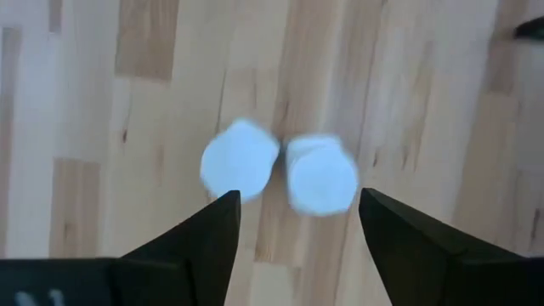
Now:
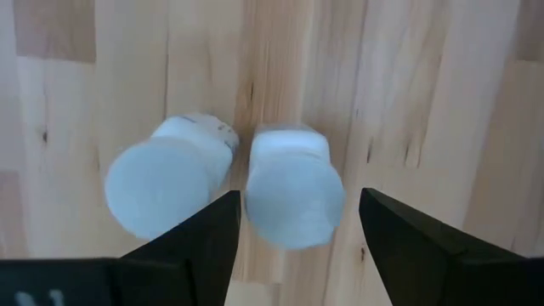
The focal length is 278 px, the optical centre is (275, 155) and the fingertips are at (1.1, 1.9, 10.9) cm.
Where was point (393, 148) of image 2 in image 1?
[394, 156]
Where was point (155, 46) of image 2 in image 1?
[216, 74]
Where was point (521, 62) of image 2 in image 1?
[491, 93]
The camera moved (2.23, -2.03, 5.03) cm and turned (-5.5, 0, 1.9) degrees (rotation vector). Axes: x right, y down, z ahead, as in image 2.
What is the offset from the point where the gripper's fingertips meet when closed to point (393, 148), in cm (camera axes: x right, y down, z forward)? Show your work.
In image 1: (394, 156)
Lens distortion: small
Corrected for the turn = (394, 156) rotated by (5.5, 0, -1.9) degrees = (394, 125)
Parallax in y = 125 - 148 = -23 px
Pixels from centre = 125 - 155 = -30 px
Depth = (focal length * move down - pixels from centre * move ahead) / parallax = (278 * (-2.03) - (-30) * 5.03) / (-23) = (-564.34 - (-150.9)) / (-23) = -413.44 / (-23) = 18.0 cm
Right of the camera = (x - centre x) * depth / focal length = (393 - 275) * 18.0 / 278 = 7.6 cm
Down from the camera = (y - centre y) * depth / focal length = (148 - 155) * 18.0 / 278 = -0.5 cm
From the fingertips = (right, down, depth) - fingertips = (7.6, -0.5, 18.0) - (1.1, 1.9, 10.9) = (6.5, -2.4, 7.1) cm
Between the fingers? no
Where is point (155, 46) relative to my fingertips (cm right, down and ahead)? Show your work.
In image 1: (216, 74)
Lens distortion: small
Corrected for the turn = (216, 74) rotated by (5.5, 0, -1.9) degrees = (211, 46)
Parallax in x = 211 - 155 = 56 px
Pixels from centre = 211 - 275 = -64 px
Depth = (focal length * move right - pixels from centre * move ahead) / parallax = (278 * 2.23 - (-64) * 5.03) / 56 = (619.94 - (-321.92)) / 56 = 941.86 / 56 = 16.8 cm
Right of the camera = (x - centre x) * depth / focal length = (155 - 275) * 16.8 / 278 = -7.3 cm
Down from the camera = (y - centre y) * depth / focal length = (46 - 155) * 16.8 / 278 = -6.6 cm
From the fingertips = (right, down, depth) - fingertips = (-7.3, -6.6, 16.8) - (1.1, 1.9, 10.9) = (-8.4, -8.5, 5.9) cm
Between the fingers? no
